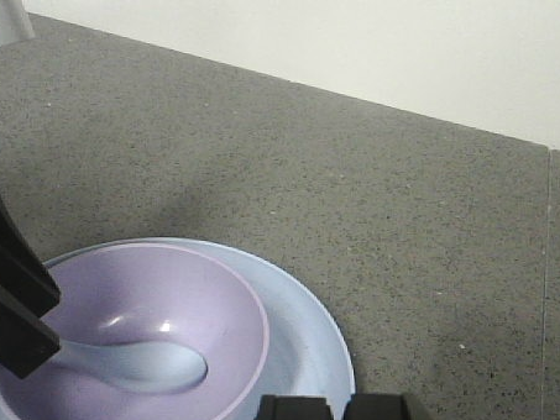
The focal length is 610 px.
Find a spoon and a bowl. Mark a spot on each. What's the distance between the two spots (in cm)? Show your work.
Spoon: pixel (141, 367), depth ≈ 34.3 cm
Bowl: pixel (130, 293), depth ≈ 35.7 cm
Difference in the image plane ≈ 4.2 cm
Depth difference = 35.7 - 34.3 = 1.4 cm
Straight-line distance = √(difference in the image plane² + depth difference²) = √(4.2² + 1.4²) = 4.4 cm
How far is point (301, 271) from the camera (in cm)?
44.2
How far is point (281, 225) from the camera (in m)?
0.476
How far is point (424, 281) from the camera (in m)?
0.452
